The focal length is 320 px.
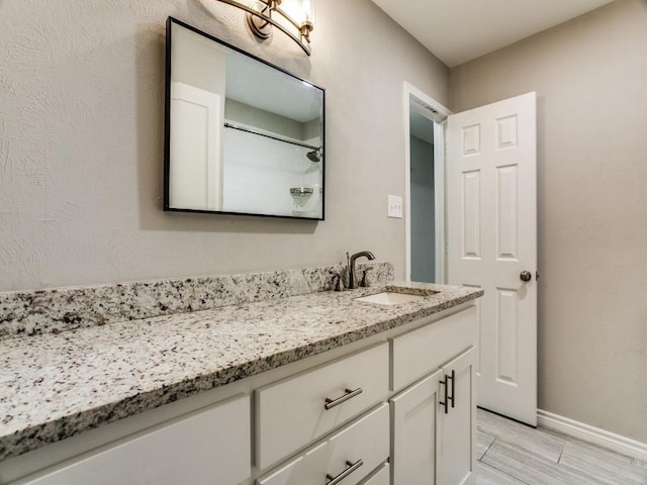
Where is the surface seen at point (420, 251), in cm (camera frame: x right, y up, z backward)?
(128, -11, -418)

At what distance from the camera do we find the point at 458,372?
1.20 metres

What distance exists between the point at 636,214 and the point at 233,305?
2036 mm

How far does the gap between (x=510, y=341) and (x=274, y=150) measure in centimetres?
182

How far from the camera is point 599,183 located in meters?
1.74

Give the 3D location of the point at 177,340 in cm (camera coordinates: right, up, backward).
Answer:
(-31, -21, -67)

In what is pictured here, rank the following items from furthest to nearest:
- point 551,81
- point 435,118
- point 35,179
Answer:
point 435,118 > point 551,81 > point 35,179

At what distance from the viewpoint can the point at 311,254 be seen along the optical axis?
4.50ft

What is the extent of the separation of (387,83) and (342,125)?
0.51 m

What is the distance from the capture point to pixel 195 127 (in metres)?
0.99

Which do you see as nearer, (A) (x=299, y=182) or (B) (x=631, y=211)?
(A) (x=299, y=182)

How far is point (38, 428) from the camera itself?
1.19 ft

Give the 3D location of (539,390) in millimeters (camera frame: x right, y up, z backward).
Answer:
(1327, -911, -1942)

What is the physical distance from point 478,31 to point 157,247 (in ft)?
7.13

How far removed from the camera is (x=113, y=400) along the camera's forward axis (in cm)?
42

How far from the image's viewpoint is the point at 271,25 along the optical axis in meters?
1.22

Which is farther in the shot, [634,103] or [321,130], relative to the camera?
[634,103]

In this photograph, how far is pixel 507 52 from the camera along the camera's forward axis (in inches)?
81.7

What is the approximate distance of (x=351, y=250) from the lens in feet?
5.10

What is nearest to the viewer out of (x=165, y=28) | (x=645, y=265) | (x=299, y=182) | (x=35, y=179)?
(x=35, y=179)

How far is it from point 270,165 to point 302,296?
20.4 inches

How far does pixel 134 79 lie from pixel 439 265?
6.98 feet

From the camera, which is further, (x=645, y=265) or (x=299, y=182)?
(x=645, y=265)
